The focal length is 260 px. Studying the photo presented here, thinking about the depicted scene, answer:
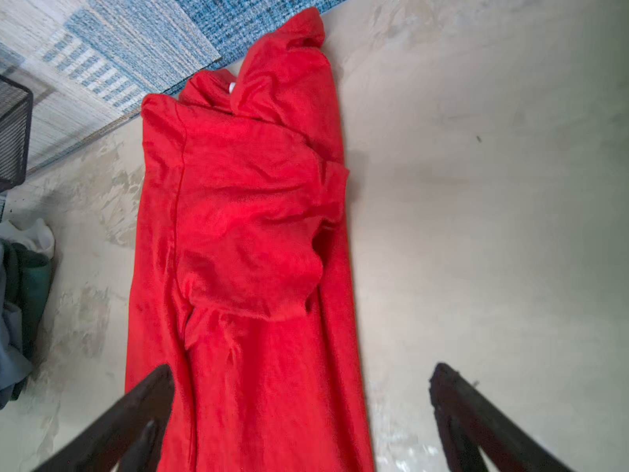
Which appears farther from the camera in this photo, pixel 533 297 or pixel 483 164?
pixel 483 164

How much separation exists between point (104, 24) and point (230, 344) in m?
0.351

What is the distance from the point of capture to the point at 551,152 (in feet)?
0.545

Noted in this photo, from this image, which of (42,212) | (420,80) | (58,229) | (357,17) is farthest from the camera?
(42,212)

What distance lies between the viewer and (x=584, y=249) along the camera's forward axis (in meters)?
0.152

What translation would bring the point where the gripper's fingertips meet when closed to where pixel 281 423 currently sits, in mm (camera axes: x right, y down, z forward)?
(-20, 84, 107)

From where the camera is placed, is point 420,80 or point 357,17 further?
point 357,17

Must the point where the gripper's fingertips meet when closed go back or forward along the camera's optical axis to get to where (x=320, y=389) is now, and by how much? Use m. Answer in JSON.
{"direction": "forward", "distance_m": 0.095}

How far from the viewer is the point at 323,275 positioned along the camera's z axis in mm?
203

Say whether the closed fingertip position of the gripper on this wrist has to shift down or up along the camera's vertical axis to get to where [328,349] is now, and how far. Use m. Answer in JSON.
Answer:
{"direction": "down", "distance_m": 0.028}

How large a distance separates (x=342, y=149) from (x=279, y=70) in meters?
0.088

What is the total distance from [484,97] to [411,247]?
10.8cm

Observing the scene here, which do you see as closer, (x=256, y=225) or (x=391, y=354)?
(x=391, y=354)

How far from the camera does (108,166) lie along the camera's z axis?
0.375 m

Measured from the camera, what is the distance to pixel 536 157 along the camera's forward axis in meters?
0.168

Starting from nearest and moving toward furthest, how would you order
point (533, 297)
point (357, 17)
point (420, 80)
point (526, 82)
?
point (533, 297)
point (526, 82)
point (420, 80)
point (357, 17)

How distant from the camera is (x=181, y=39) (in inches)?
11.95

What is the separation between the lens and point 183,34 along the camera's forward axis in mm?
297

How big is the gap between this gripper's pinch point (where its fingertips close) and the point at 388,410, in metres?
0.113

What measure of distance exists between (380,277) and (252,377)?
0.125 m

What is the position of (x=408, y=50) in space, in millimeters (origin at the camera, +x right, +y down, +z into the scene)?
(75, -139, 216)

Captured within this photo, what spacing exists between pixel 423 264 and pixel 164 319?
239mm

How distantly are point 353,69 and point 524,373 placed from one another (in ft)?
0.785

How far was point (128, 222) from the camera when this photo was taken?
33.1cm

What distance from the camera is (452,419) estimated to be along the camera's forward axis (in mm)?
85

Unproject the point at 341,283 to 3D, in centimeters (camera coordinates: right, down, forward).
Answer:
(2.0, 3.3, 19.9)

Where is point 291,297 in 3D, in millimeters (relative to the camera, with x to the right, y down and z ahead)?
(-18, 43, 200)
